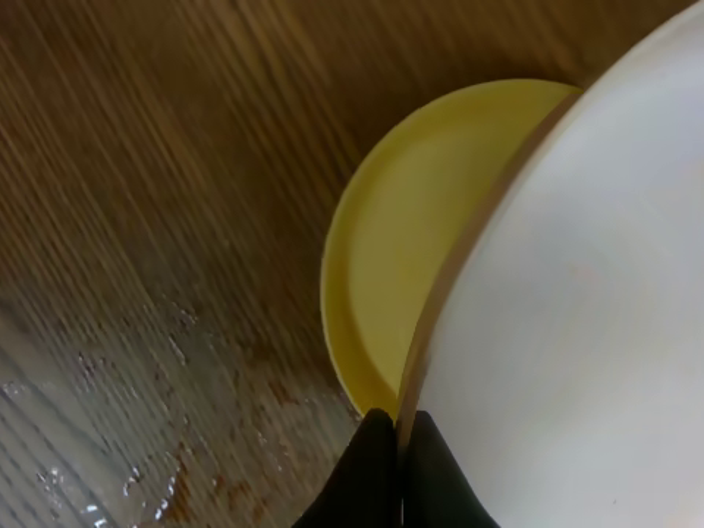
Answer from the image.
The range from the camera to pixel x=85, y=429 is 0.220 meters.
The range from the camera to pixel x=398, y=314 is 0.229 meters.
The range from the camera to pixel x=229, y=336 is 0.224 meters.
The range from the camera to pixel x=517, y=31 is 0.231 meters.
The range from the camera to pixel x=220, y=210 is 0.222 meters.
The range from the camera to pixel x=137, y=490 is 0.222 meters.
